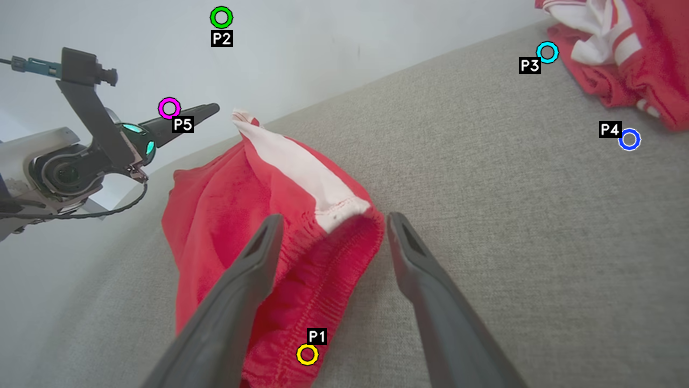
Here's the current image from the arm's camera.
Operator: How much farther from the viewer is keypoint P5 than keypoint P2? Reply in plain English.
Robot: In this image, keypoint P5 is behind keypoint P2 by roughly 171mm.
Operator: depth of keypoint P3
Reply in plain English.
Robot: The camera sees keypoint P3 at a depth of 212mm.
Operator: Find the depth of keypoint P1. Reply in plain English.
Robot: The camera is separated from keypoint P1 by 126mm.
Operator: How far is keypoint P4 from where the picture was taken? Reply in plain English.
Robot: The estimated depth of keypoint P4 from the camera is 131mm.
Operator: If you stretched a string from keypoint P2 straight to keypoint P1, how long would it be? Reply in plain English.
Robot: In the real scene, keypoint P2 and keypoint P1 are separated by 588mm, point to point.
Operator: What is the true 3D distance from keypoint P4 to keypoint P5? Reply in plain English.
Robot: The distance of keypoint P4 from keypoint P5 is about 808mm.
